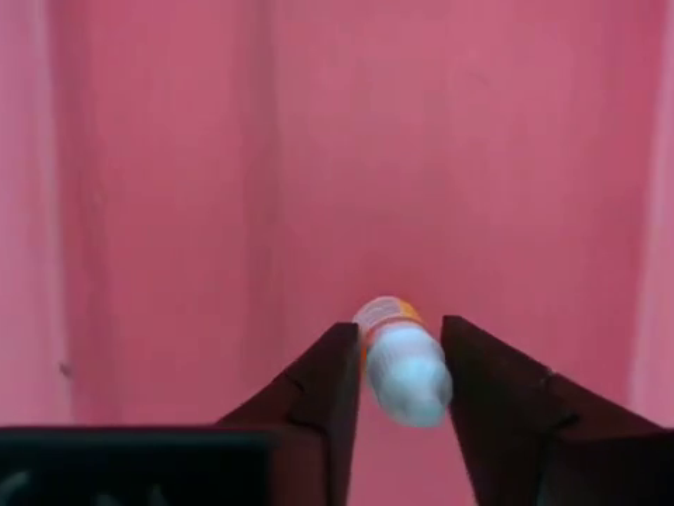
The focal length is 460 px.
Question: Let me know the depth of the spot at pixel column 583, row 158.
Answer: ~12.9 centimetres

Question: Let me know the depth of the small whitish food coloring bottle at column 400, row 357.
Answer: ~8.9 centimetres

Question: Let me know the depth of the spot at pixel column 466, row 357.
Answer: ~8.5 centimetres

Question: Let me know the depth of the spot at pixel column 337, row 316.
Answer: ~13.2 centimetres

